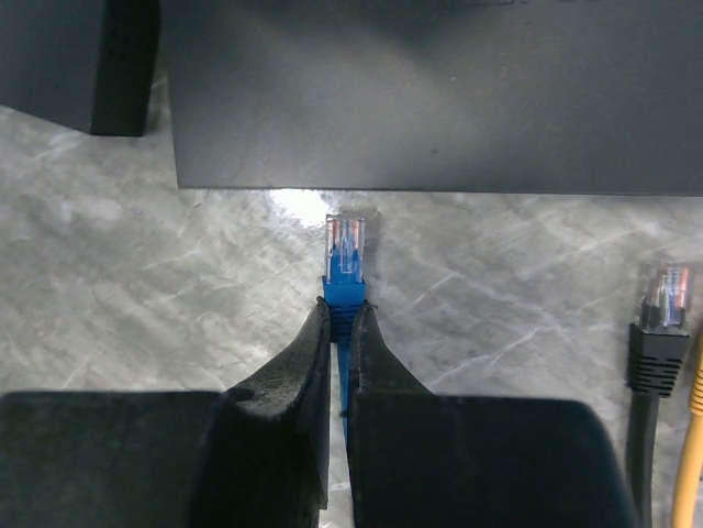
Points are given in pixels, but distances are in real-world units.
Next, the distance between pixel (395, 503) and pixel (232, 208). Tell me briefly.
About 133 millimeters, straight-line.
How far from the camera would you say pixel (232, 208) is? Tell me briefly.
149 millimeters, roughly.
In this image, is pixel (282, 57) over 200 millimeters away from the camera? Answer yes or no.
no
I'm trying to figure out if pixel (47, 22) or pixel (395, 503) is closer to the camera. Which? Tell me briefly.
Pixel (395, 503) is closer to the camera.
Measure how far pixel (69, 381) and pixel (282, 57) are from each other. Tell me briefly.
159 millimeters or so.
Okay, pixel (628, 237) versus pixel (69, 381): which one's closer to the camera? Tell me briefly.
pixel (628, 237)
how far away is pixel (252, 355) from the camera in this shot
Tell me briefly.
Depth: 162 millimeters.
